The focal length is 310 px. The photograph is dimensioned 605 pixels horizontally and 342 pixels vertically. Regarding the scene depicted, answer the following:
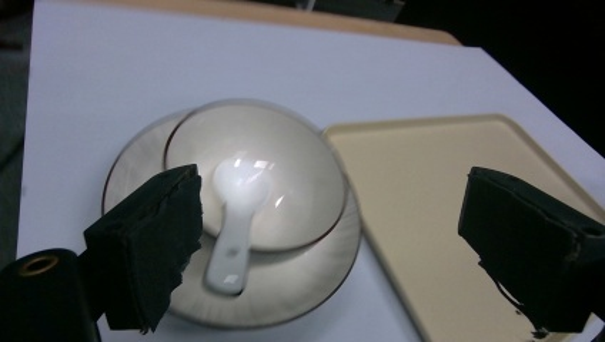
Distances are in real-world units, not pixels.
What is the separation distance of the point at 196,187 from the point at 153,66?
28.5cm

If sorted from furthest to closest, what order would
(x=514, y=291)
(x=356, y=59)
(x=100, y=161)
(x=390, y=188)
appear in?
(x=356, y=59) → (x=390, y=188) → (x=100, y=161) → (x=514, y=291)

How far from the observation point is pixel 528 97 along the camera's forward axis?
62.5 centimetres

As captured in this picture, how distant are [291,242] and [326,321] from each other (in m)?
0.069

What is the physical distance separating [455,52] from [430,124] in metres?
0.336

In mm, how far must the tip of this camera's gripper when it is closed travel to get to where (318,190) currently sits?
104

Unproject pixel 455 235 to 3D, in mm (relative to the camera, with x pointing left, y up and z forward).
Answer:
(-154, -65, 310)

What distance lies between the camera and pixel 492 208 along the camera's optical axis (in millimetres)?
80

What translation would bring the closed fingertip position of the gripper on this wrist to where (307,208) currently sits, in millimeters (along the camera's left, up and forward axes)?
(6, -18, 101)

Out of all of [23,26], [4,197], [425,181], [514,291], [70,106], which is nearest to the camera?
[514,291]

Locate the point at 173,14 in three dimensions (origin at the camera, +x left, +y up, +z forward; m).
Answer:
(0.164, 0.199, 0.391)

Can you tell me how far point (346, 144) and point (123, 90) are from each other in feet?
0.738

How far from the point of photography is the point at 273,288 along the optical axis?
20.2 centimetres

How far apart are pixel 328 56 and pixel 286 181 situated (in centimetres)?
29.5

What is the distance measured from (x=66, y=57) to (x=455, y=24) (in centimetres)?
141.7

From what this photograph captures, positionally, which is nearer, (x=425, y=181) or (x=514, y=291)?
(x=514, y=291)

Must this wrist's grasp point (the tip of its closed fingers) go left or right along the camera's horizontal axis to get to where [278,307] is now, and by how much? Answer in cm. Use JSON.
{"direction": "left", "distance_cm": 2.4}

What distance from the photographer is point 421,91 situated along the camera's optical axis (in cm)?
48.2

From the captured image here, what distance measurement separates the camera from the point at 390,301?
24.3 cm

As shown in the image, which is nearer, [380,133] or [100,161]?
[100,161]

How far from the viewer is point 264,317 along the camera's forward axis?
7.12 inches

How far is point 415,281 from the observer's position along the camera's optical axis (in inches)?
10.23

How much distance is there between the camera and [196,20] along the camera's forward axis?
39.9 centimetres

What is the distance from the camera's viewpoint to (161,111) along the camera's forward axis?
0.286 meters

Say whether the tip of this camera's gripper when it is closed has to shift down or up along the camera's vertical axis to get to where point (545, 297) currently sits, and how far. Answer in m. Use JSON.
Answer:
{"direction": "down", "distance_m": 0.020}

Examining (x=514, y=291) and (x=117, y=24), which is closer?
(x=514, y=291)

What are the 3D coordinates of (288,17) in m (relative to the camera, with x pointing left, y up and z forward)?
(0.023, 0.263, 0.528)
